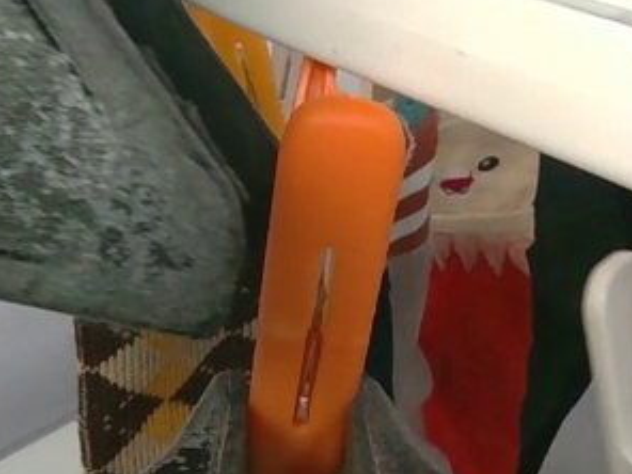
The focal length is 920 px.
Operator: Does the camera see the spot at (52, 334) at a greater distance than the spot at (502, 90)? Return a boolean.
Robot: True
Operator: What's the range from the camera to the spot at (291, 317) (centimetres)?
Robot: 11.9cm
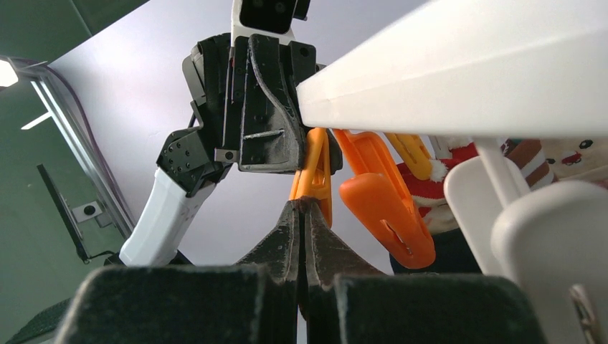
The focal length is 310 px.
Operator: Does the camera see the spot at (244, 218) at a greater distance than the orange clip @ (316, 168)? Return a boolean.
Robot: True
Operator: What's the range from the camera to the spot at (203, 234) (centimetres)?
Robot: 77.3cm
